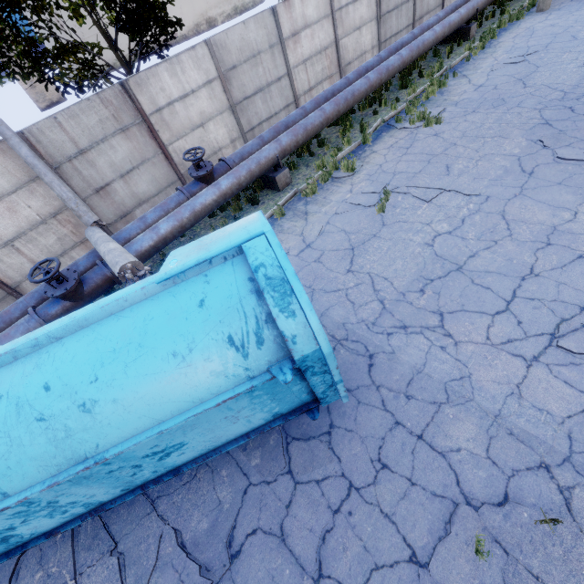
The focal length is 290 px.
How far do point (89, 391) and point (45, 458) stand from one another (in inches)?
29.6

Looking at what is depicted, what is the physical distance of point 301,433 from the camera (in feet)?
14.3

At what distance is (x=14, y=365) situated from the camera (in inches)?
116

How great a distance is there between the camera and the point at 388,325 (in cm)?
511

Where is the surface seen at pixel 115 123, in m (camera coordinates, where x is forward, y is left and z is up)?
(8.10, 4.90, 4.67)

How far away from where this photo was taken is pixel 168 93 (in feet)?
28.3

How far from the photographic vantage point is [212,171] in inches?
330

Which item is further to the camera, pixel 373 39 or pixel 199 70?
pixel 373 39

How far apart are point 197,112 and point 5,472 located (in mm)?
10020

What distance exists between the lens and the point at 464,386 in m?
4.14

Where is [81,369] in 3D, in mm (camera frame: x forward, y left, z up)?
(2807, 2022, -741)

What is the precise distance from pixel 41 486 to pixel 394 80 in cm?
1626

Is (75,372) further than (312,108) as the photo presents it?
No

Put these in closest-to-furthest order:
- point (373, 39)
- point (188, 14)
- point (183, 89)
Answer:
point (183, 89), point (373, 39), point (188, 14)

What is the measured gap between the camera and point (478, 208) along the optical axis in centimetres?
632

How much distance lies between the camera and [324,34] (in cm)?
1146

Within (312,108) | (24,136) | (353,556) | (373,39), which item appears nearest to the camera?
(353,556)

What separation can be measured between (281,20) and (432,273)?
10556mm

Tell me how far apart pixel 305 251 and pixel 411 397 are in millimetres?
3997

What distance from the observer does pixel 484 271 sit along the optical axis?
207 inches

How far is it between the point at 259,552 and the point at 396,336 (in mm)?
3539

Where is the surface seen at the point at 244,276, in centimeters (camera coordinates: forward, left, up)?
(292, 48, 16)

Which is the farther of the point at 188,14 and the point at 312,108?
the point at 188,14
